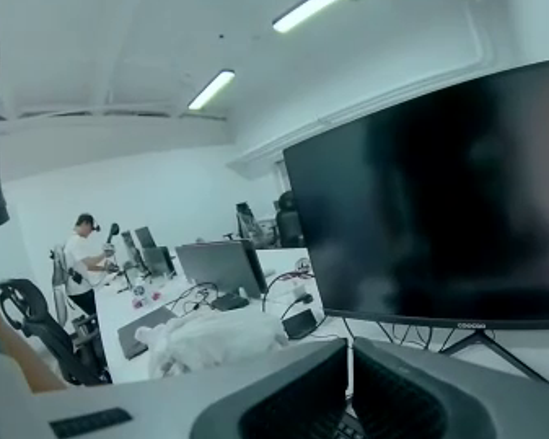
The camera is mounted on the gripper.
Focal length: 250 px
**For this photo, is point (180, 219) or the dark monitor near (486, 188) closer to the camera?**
Going with the dark monitor near (486, 188).

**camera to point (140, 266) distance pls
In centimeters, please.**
251.2 cm or so.

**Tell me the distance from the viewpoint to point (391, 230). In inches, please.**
Depth: 13.8 in.

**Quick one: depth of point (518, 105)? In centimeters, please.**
That's 18.0 cm.

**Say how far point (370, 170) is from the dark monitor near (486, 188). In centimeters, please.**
About 17.3 cm apart.

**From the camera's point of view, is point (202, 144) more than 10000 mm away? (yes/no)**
No

